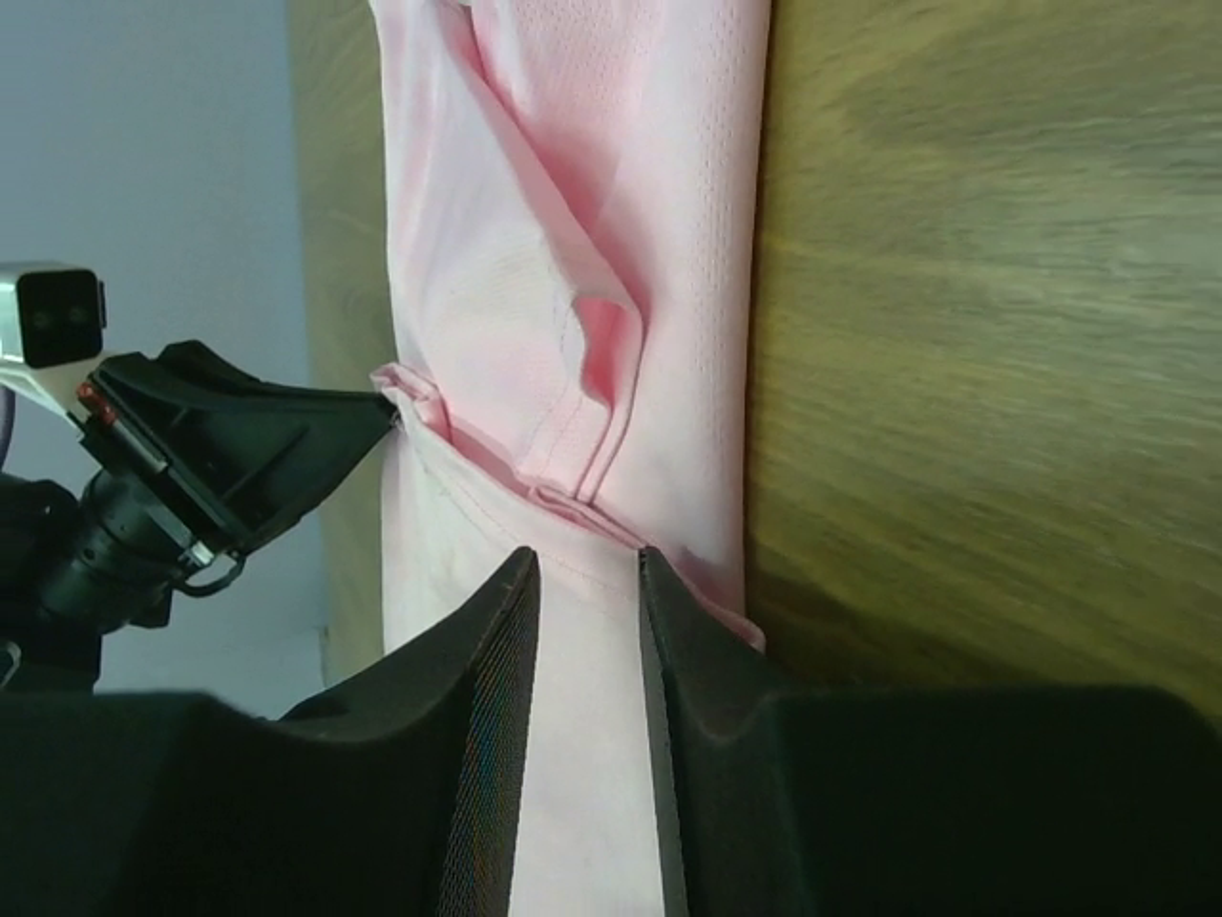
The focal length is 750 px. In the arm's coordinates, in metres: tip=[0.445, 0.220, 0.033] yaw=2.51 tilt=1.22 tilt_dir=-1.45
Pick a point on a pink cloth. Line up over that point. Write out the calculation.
Pink cloth: at (575, 138)
Spot straight below the gripper: (628, 555)
Offset right in the image ~ -0.023 m
Offset up in the image ~ 0.089 m
Image right, in the arm's axes = (cos(yaw), sin(yaw)) = (cos(2.51), sin(2.51)) = (-0.807, 0.590)
Image up, in the arm's axes = (-sin(yaw), cos(yaw)) = (-0.590, -0.807)
Move = offset right * image right + offset up * image up = -0.023 * (-0.807, 0.590) + 0.089 * (-0.590, -0.807) = (-0.034, -0.085) m
Goal = tip + move = (0.445, 0.220) + (-0.034, -0.085) = (0.411, 0.135) m
Length of the move = sqrt((-0.034)**2 + (-0.085)**2) = 0.092 m
Already lined up (within 0.02 m)? 0.092 >= 0.02, so no
